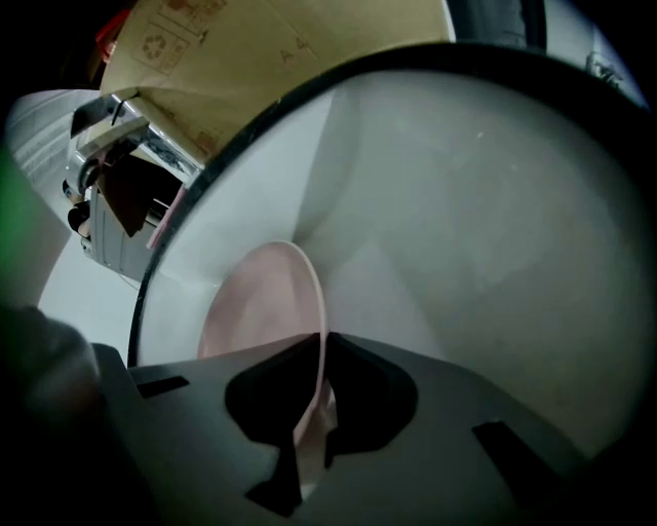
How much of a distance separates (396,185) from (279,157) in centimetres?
11.5

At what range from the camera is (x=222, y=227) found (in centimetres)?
17.4

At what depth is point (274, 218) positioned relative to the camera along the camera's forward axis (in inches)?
7.13

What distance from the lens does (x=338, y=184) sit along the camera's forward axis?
0.159 meters

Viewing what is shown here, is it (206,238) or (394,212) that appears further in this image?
(206,238)

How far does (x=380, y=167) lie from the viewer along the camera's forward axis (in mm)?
135

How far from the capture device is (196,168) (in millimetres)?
146

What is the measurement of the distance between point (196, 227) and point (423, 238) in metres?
0.257

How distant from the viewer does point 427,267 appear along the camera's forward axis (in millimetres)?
112

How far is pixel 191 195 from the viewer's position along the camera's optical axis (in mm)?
131

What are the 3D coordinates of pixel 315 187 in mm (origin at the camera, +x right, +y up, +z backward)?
(-16, 79, -161)

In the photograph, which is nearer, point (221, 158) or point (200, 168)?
point (221, 158)

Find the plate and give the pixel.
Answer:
(263, 308)

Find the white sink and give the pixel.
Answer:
[461,204]

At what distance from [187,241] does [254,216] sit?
11.5cm

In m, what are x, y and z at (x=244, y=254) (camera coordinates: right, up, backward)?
(-0.125, 0.007, -0.211)

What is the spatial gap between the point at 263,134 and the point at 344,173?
8.8 cm

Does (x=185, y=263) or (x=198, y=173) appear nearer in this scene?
(x=198, y=173)

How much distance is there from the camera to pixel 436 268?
0.106 m
